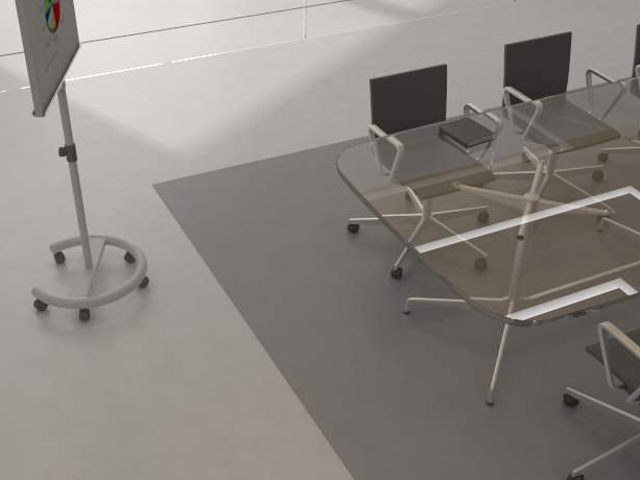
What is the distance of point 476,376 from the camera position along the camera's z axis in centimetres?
382

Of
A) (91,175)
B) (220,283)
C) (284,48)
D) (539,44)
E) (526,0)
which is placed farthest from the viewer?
(526,0)

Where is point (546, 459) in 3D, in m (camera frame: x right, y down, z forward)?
(0.85, 0.82, 3.45)

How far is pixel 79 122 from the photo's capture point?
5640mm

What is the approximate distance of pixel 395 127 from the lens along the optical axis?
14.7 feet

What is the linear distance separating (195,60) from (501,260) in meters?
3.76

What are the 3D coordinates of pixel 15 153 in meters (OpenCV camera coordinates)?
(-1.74, -0.49, 5.31)

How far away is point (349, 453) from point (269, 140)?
2507 mm

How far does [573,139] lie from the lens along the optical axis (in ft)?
13.2

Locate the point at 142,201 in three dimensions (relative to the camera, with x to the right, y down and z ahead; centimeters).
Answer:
(-94, -20, 491)

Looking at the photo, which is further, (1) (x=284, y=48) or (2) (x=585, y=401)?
(1) (x=284, y=48)

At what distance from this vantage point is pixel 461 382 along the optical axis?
3.79 meters

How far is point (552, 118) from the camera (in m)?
4.19

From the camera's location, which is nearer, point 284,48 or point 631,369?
point 631,369

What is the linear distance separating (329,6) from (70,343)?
12.1ft

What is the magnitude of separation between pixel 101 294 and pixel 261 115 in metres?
2.07

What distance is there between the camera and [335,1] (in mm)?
6748

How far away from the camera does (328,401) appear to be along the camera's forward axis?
368 cm

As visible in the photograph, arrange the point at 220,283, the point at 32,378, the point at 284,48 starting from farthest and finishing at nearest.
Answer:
the point at 284,48 → the point at 220,283 → the point at 32,378

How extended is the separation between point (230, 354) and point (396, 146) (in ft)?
3.70

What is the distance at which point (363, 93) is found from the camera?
6.06 meters

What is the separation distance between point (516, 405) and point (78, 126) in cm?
323
